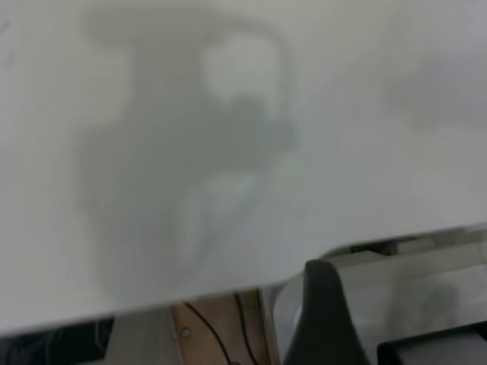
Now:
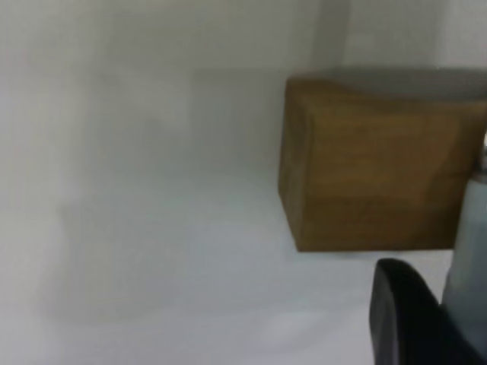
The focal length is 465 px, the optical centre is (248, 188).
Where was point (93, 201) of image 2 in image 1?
out of view
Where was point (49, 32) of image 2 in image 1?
out of view
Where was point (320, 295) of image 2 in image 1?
out of view
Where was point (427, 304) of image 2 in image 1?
on the gripper
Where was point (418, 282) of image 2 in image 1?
on the gripper
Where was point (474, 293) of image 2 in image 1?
on the gripper
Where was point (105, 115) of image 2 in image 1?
out of view
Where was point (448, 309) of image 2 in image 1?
on the gripper
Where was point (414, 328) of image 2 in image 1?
on the gripper
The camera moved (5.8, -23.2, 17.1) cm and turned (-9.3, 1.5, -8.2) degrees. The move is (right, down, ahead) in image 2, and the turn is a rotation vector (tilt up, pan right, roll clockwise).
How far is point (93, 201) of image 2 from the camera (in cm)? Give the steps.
In image 1: out of view, so can't triangulate
Estimated depth ≈ 13.0 cm
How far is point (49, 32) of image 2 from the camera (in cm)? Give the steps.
In image 1: out of view, so can't triangulate
Estimated depth ≈ 11.0 cm
